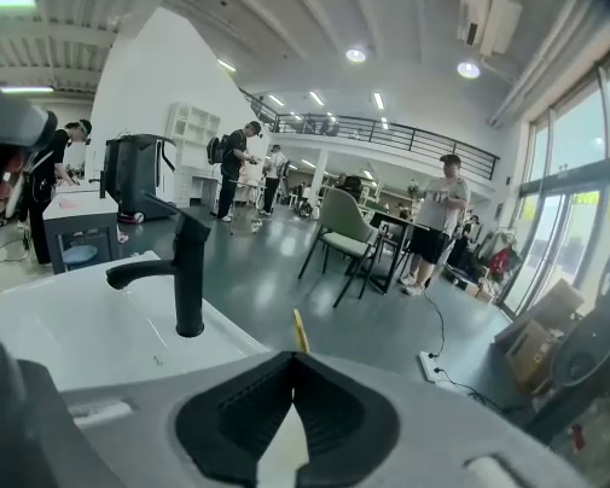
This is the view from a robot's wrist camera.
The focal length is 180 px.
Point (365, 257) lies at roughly 122 cm from the camera.
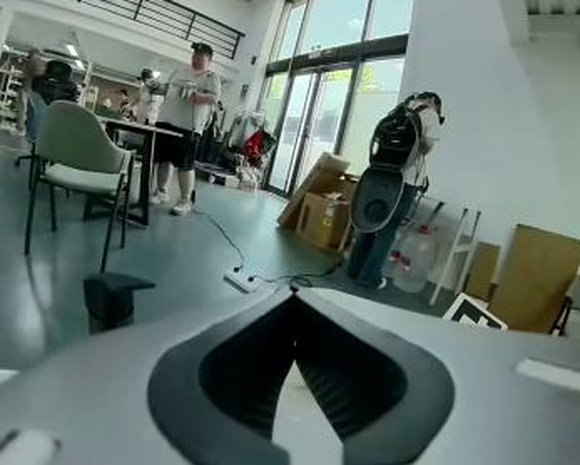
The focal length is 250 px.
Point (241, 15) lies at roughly 472 cm from the camera.
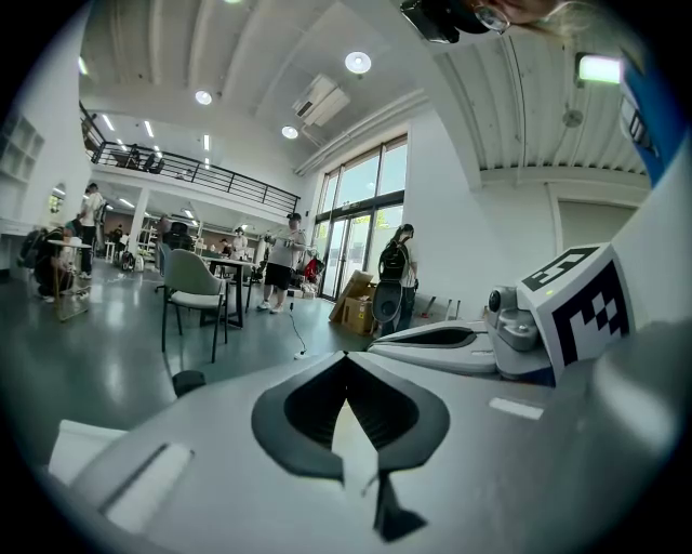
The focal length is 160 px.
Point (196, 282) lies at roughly 85 cm from the camera.
